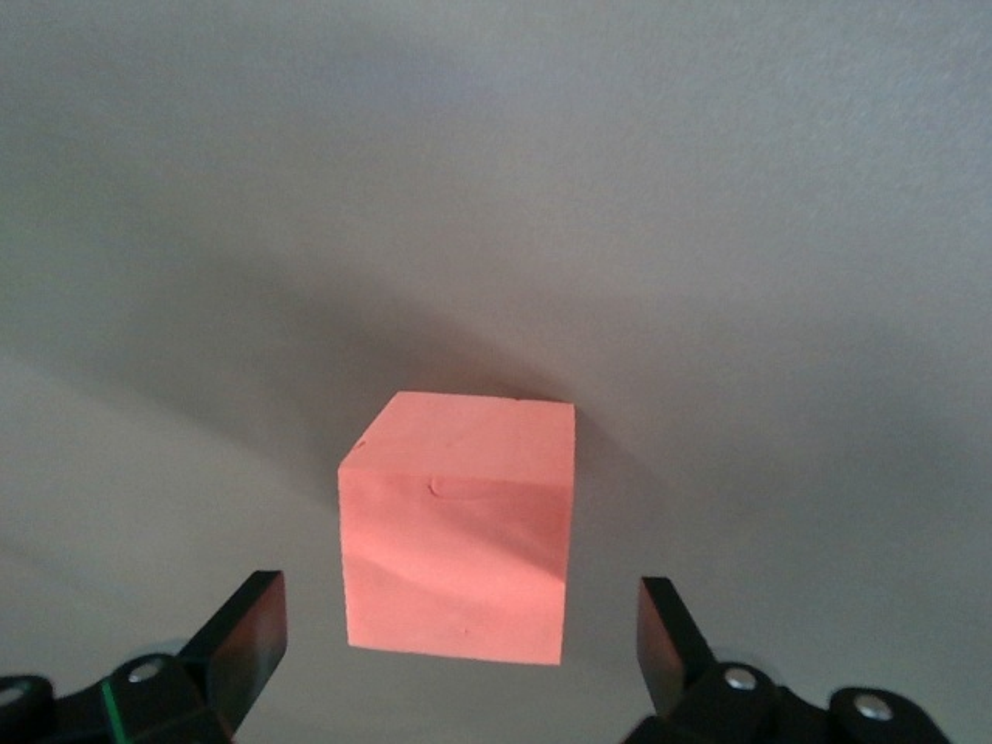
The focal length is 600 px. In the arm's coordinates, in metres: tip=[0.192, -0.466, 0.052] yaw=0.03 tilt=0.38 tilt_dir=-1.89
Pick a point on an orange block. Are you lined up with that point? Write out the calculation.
Orange block: at (461, 529)
Going straight down, the gripper lands at: (463, 605)
Offset right in the image ~ 0.000 m
Offset up in the image ~ 0.026 m
Image right, in the arm's axes = (cos(yaw), sin(yaw)) = (cos(0.03), sin(0.03)) = (1.000, 0.030)
Image up, in the arm's axes = (-sin(yaw), cos(yaw)) = (-0.030, 1.000)
Move = offset right * image right + offset up * image up = 0.000 * (1.000, 0.030) + 0.026 * (-0.030, 1.000) = (-0.001, 0.026) m
New position = tip + move = (0.192, -0.466) + (-0.001, 0.026) = (0.191, -0.440) m
Length of the move = sqrt((-0.001)**2 + 0.026**2) = 0.026 m
Lined up (within 0.02 m)? 0.026 >= 0.02, so no
